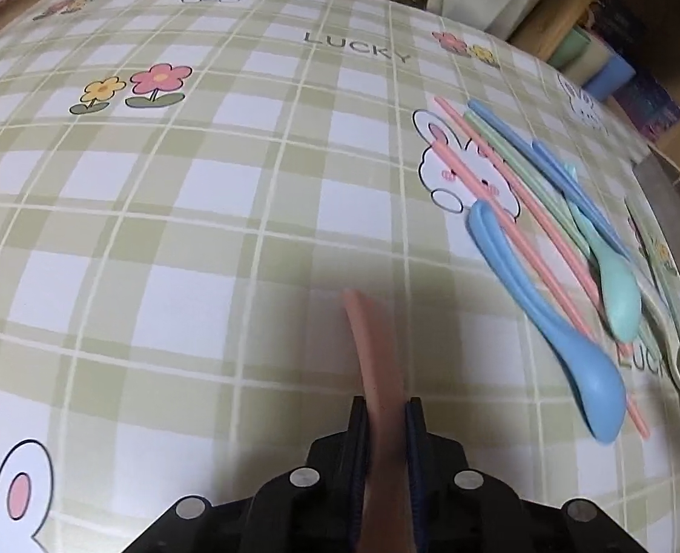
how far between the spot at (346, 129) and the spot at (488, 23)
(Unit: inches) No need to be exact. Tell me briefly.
About 14 inches.
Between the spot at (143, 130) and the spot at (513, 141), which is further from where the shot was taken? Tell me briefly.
The farther one is the spot at (513, 141).
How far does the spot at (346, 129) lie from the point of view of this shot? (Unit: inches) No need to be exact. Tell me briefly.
It's 8 inches away.
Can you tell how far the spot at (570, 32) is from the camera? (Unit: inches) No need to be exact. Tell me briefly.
14 inches, roughly.
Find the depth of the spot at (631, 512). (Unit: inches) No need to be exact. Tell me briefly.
The depth is 5 inches.
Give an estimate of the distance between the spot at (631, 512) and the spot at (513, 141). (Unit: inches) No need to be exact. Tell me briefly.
Somewhere around 10 inches.
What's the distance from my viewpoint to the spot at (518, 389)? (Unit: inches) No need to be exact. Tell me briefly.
Around 6 inches.
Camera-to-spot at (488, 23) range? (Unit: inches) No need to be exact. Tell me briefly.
Close to 15 inches.
